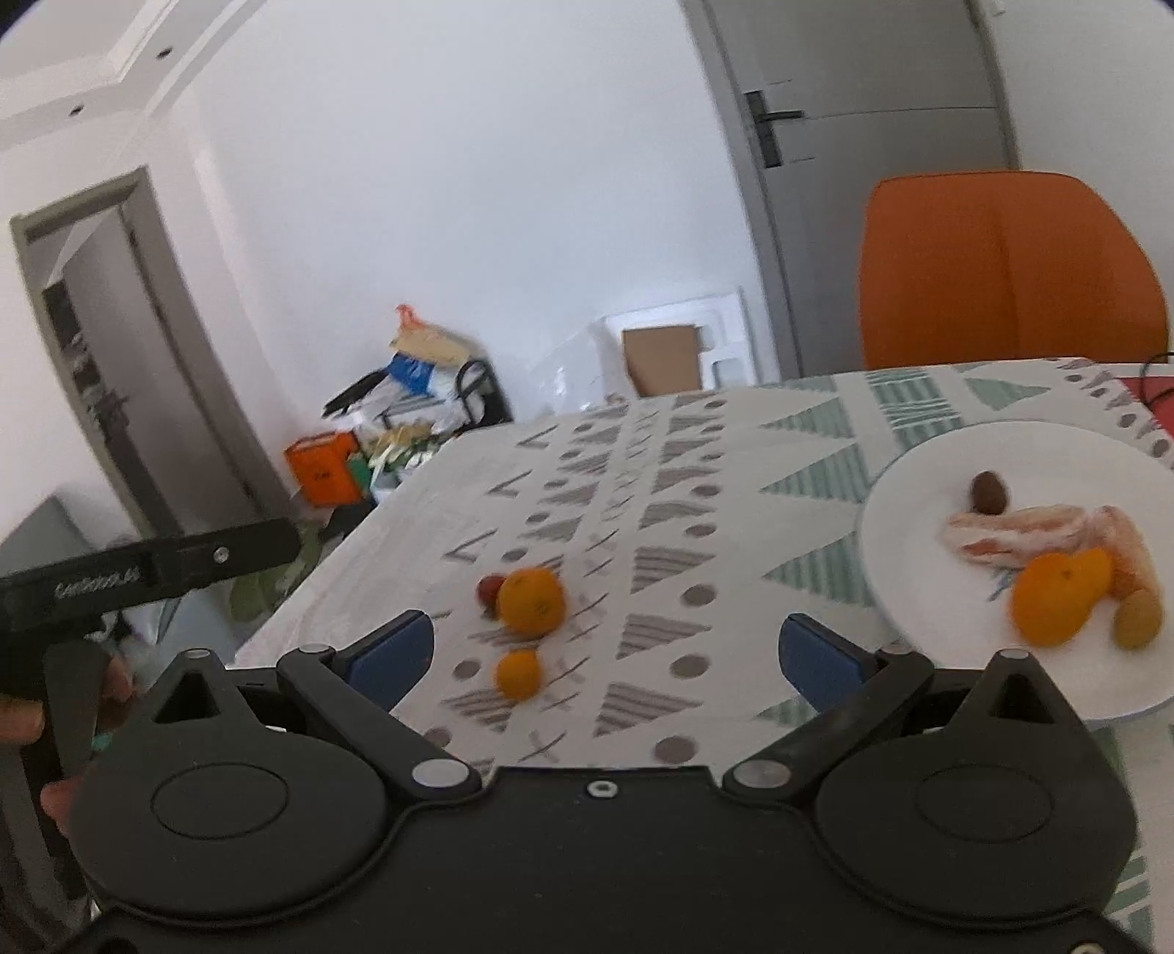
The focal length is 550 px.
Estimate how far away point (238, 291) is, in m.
2.11
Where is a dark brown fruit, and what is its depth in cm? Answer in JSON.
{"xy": [988, 494], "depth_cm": 24.5}
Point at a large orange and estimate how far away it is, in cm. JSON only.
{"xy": [532, 601], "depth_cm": 28.7}
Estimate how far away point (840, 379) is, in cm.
45.2
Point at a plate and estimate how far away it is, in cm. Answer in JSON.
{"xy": [947, 604], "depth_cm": 21.7}
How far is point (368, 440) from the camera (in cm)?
211.1
